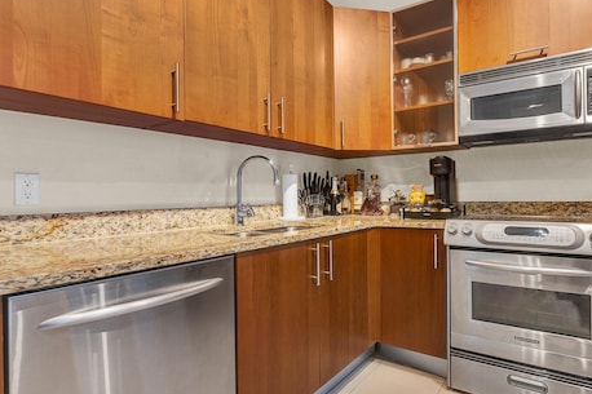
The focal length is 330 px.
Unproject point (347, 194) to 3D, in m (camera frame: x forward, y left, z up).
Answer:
(2.70, -0.44, 0.02)

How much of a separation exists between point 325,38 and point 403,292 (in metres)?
1.72

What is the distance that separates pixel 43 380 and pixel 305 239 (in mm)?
934

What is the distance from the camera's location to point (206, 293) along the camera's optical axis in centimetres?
113

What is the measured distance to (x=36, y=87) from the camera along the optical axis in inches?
42.5

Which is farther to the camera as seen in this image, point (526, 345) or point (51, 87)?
point (526, 345)

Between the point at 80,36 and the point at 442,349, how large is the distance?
213cm

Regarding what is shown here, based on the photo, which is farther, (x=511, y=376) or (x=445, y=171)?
(x=445, y=171)

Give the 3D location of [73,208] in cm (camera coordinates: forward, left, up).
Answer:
(144, 88, -5)

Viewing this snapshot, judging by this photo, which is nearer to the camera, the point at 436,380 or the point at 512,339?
the point at 512,339

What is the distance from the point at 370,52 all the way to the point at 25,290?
7.36 ft

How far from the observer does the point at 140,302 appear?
974mm

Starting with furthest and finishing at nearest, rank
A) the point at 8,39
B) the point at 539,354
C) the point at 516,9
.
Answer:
the point at 516,9 > the point at 539,354 > the point at 8,39

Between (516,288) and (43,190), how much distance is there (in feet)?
6.90

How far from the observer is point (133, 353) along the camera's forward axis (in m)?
0.98

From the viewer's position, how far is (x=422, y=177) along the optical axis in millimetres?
2453

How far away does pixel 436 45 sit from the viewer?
2.23m

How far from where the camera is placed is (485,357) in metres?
1.62

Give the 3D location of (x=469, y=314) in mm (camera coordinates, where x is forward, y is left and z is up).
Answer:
(1661, -922, -617)

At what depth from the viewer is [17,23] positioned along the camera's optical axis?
1.04m

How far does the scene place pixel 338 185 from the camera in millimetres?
2720

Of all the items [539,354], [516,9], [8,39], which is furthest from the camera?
[516,9]

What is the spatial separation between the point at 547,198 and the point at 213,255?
204 cm
